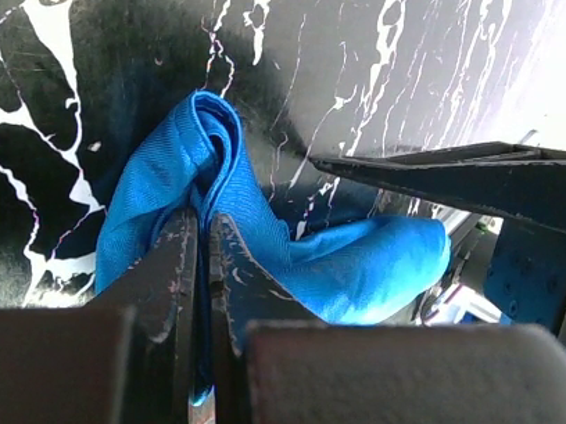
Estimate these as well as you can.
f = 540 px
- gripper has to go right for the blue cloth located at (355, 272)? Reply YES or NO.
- YES
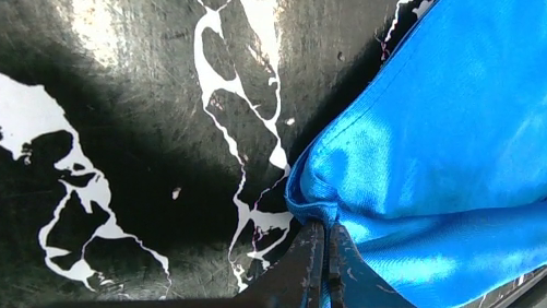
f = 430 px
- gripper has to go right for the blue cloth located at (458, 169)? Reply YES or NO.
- YES
